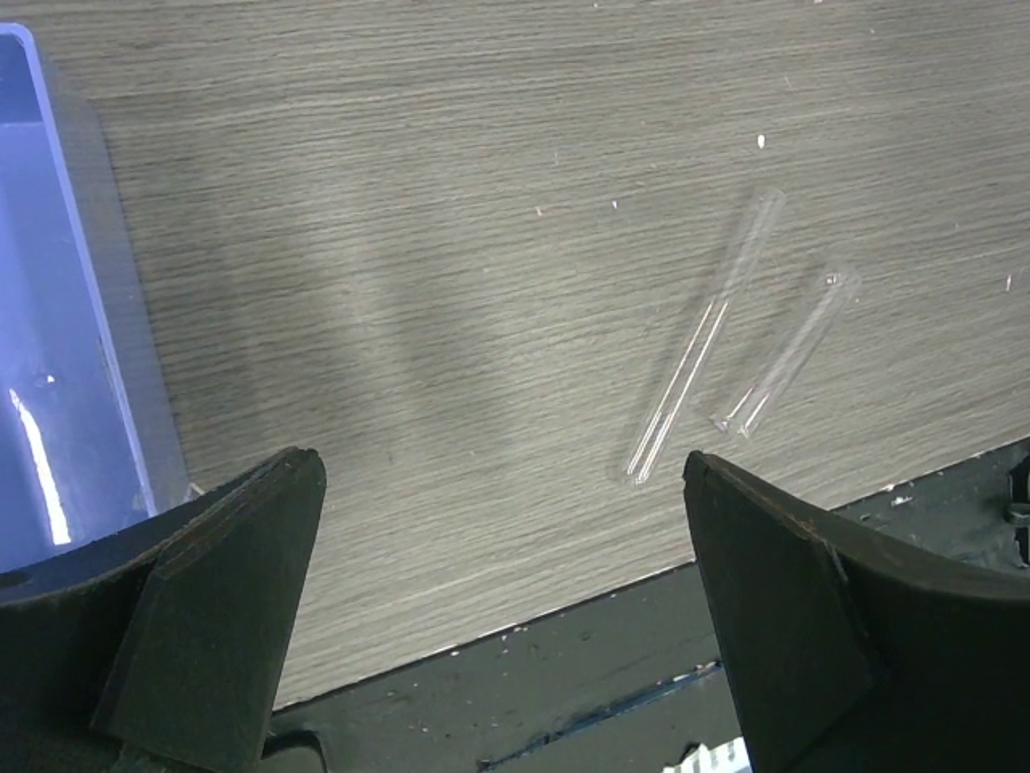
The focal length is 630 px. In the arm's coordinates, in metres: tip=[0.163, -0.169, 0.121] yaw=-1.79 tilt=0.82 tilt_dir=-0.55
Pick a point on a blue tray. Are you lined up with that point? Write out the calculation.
Blue tray: at (90, 458)
Where the gripper would land if lowered straight down: (414, 406)
Gap right in the image ≈ -0.112 m
Gap up in the image ≈ -0.013 m
Image right, in the arm's axes = (cos(yaw), sin(yaw)) = (cos(-1.79), sin(-1.79)) = (-0.217, -0.976)
Image up, in the arm's axes = (-sin(yaw), cos(yaw)) = (0.976, -0.217)
Move = gap right * image right + gap up * image up = -0.112 * (-0.217, -0.976) + (-0.013) * (0.976, -0.217) = (0.012, 0.112) m
Goal = tip + move = (0.163, -0.169) + (0.012, 0.112) = (0.175, -0.057) m
Length of the move = sqrt(0.012^2 + 0.112^2) = 0.113 m
Lined up (within 0.02 m)? 0.113 >= 0.02, so no
